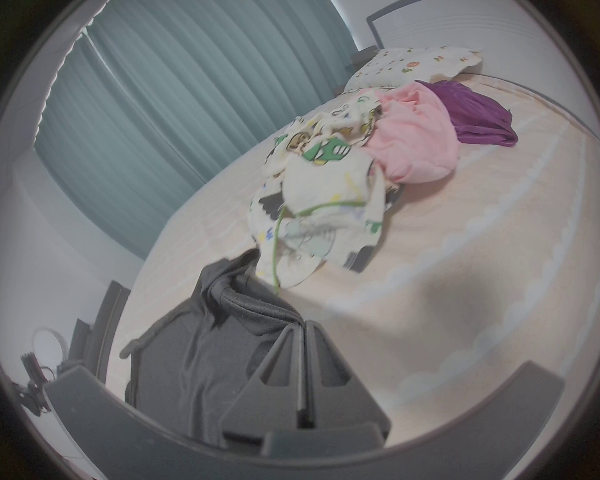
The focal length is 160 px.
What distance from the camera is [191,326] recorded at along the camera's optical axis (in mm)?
190

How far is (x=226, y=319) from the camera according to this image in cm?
16.7

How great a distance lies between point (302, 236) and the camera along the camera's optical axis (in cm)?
14.5

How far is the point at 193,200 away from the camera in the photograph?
2.917ft

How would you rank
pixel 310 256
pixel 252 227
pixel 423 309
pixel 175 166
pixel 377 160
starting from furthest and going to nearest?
pixel 175 166, pixel 252 227, pixel 310 256, pixel 377 160, pixel 423 309

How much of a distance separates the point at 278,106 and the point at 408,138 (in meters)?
1.341

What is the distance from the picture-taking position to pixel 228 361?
5.13 inches

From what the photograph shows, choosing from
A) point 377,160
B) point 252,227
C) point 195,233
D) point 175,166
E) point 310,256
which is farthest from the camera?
point 175,166

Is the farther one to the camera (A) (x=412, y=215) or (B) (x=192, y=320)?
(B) (x=192, y=320)

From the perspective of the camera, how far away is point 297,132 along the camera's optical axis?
20.6cm

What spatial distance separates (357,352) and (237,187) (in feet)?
1.650

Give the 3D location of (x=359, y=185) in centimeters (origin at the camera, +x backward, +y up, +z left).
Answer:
(-11.4, 4.1, -4.5)

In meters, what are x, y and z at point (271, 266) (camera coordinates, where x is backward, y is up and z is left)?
(-0.158, -0.025, 0.028)

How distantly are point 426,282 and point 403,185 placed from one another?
94 mm

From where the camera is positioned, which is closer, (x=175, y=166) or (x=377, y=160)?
(x=377, y=160)

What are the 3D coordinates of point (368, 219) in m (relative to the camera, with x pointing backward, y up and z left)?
(-0.120, 0.016, -0.054)

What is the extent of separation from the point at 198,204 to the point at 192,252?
0.451 m

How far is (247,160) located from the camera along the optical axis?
2.327 feet

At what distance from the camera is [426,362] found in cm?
7.2

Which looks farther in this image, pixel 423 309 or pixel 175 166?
pixel 175 166

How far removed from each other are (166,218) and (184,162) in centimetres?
70.9

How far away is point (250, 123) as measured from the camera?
108.4 centimetres

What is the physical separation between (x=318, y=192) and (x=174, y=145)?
1590 mm
